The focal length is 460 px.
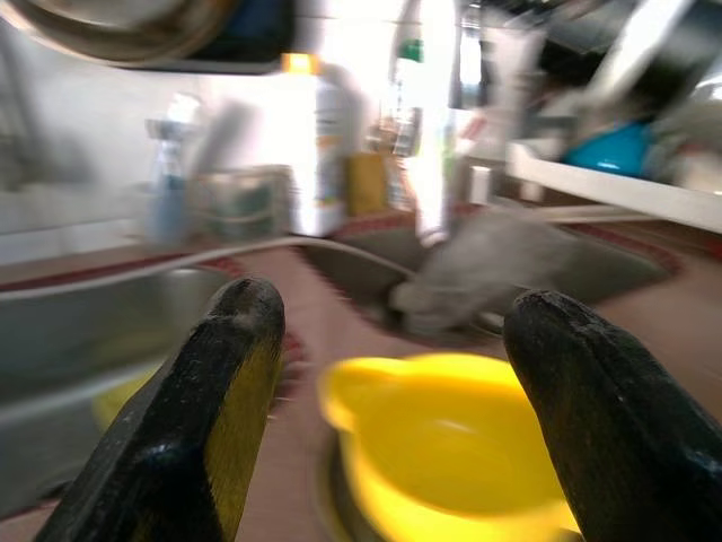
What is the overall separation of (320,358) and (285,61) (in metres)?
0.42

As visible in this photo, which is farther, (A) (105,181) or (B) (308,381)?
(A) (105,181)

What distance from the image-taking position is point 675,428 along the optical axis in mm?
58

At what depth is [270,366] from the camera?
3.52 inches

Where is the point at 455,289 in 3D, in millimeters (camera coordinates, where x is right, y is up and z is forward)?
(132, -31, 653)

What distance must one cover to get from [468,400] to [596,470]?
0.621 feet

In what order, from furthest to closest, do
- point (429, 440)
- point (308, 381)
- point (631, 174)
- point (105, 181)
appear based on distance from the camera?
point (631, 174)
point (105, 181)
point (308, 381)
point (429, 440)

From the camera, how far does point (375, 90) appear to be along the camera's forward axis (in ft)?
2.32

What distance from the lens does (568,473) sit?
0.253 feet

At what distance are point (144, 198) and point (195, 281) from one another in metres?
0.12

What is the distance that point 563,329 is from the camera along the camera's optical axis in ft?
0.27

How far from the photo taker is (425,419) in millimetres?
244

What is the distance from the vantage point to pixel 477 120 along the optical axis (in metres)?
0.76

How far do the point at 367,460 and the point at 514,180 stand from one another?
70.2 cm

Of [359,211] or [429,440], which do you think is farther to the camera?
[359,211]

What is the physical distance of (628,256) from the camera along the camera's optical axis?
61.3 centimetres

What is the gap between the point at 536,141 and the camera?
2.631 feet

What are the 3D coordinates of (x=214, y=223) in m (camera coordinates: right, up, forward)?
(-0.177, 0.054, 0.540)

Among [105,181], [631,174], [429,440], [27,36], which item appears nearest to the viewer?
[429,440]

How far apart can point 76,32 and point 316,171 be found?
11.39 inches

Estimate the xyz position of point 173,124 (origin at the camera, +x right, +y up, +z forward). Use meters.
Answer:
(-0.214, 0.161, 0.508)

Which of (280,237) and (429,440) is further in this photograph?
(280,237)

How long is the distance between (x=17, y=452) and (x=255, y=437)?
22.07 inches
